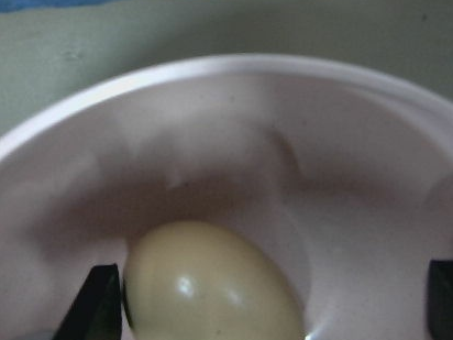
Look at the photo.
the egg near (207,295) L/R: left
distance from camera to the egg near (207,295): 134 mm
